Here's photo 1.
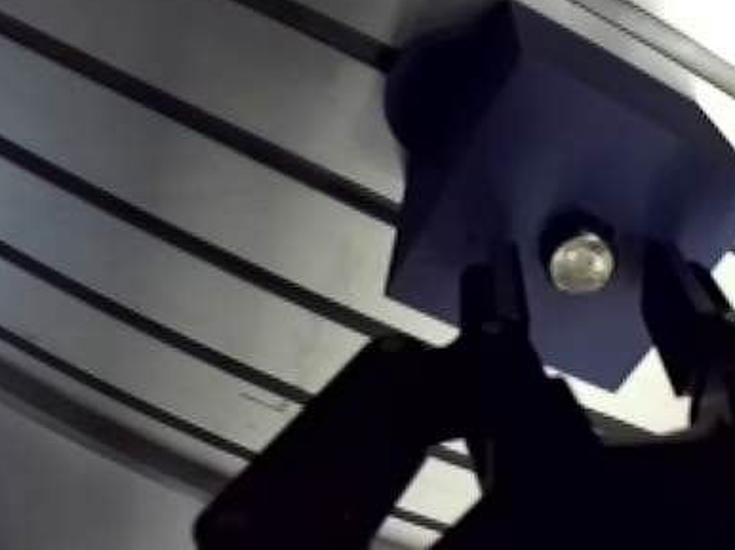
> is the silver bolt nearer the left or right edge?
Right.
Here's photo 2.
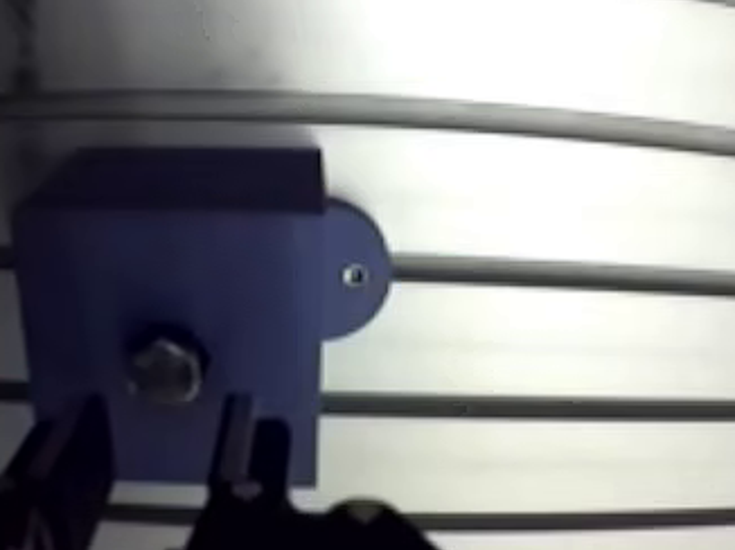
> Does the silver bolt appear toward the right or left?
Left.
